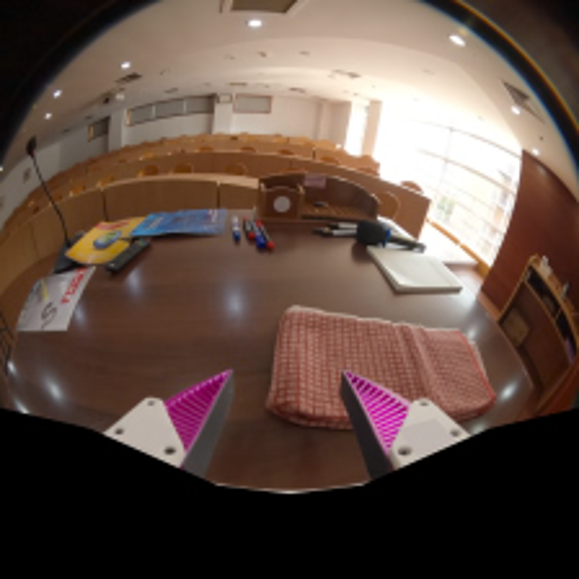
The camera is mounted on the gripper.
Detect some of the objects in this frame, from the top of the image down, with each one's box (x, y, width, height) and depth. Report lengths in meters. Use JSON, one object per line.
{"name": "wooden desk organizer", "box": [256, 173, 124, 49], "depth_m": 0.612}
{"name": "blue magazine", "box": [132, 209, 95, 29], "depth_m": 0.606}
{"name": "black microphone", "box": [357, 220, 69, 31], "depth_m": 0.598}
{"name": "black remote control", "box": [106, 238, 44, 36], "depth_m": 0.458}
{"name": "white notebook", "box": [367, 246, 96, 46], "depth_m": 0.514}
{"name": "red checkered towel", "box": [266, 308, 230, 121], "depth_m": 0.292}

